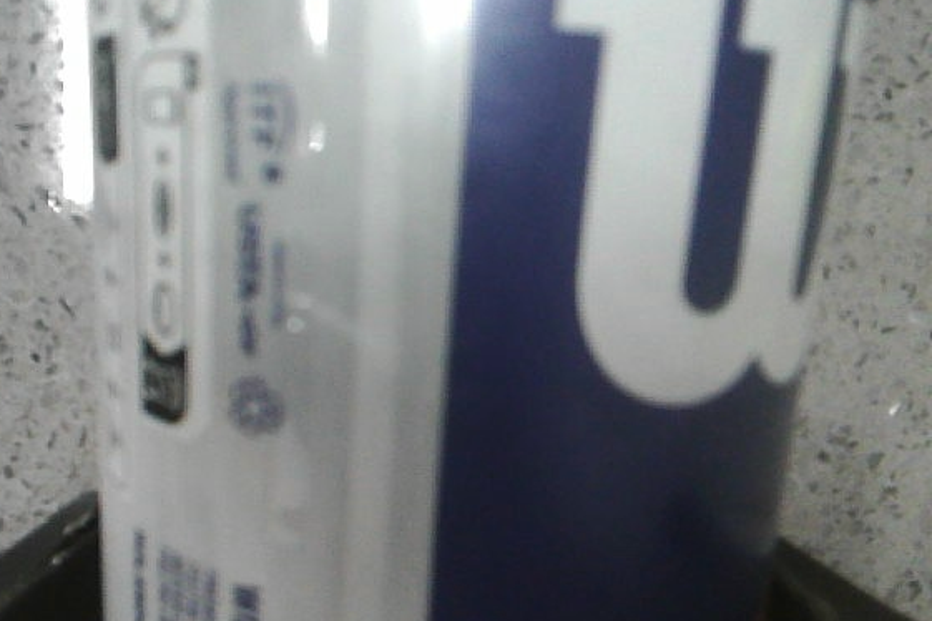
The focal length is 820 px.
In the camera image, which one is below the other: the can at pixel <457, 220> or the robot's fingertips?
The robot's fingertips.
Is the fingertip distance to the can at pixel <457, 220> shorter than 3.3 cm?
No.
